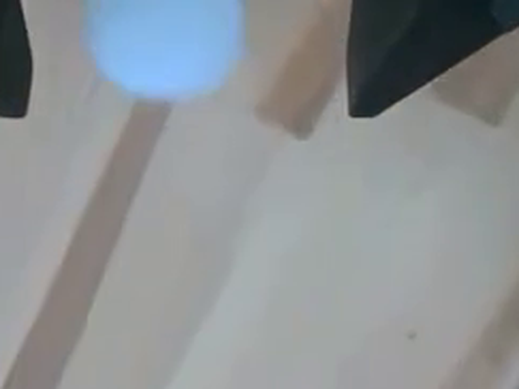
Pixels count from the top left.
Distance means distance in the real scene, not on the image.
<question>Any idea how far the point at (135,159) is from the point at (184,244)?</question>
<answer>Around 2.8 cm, point to point.</answer>
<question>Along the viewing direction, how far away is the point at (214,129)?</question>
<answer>About 18.2 cm from the camera.</answer>
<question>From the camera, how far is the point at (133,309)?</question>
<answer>The camera is 19.8 cm from the point at (133,309).</answer>
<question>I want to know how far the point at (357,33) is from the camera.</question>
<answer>The camera is 9.9 cm from the point at (357,33).</answer>
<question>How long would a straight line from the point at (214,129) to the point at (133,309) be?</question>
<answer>Roughly 5.8 cm in a straight line.</answer>
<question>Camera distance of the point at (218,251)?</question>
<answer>I'd say 19.3 cm.</answer>
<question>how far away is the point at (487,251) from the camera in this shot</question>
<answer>Roughly 19.7 cm.</answer>
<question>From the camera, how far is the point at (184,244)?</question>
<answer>It's roughly 19.2 cm from the lens.</answer>
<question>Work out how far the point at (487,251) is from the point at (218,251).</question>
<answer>Just about 7.7 cm.</answer>
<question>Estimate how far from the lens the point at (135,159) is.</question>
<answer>I'd say 18.4 cm.</answer>
